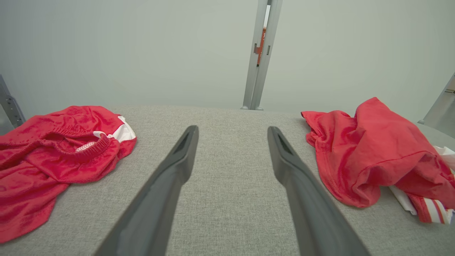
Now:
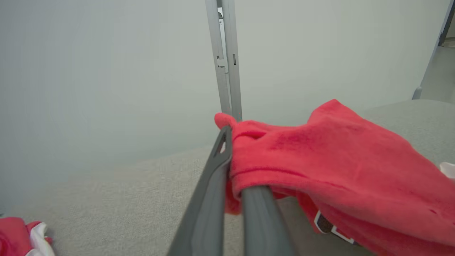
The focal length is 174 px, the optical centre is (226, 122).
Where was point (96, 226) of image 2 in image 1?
[159, 128]
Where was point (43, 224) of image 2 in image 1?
[123, 117]
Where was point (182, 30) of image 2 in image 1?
[234, 14]
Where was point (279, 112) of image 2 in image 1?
[292, 106]
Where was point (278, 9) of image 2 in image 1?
[315, 18]
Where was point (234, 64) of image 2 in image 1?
[267, 54]
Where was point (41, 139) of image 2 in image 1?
[93, 74]
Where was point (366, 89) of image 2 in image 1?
hidden
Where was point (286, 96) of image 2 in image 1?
[302, 94]
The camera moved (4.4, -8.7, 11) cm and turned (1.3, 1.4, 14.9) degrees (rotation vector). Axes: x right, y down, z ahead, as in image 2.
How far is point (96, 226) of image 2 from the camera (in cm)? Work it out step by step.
In image 1: (159, 128)
Lens distortion: too large to triangulate
Depth ≈ 22.6 cm
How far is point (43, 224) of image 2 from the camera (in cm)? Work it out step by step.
In image 1: (123, 117)
Lens distortion: too large to triangulate
Depth ≈ 21.6 cm
